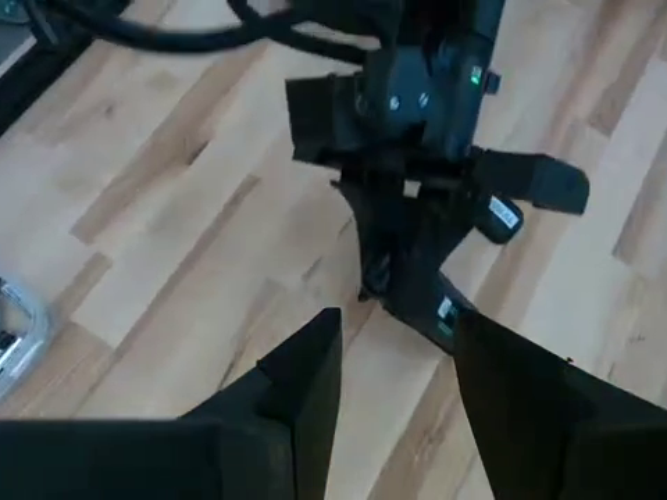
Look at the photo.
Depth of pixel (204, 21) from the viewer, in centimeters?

Depth: 43.3 centimeters.

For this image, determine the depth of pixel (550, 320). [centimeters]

That's 37.7 centimeters.

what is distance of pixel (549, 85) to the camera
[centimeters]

44.3 centimeters, roughly.

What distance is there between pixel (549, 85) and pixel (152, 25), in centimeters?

Around 39.1 centimeters, point to point.

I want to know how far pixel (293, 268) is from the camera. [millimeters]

Roughly 375 millimeters.

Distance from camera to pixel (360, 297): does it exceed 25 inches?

No.

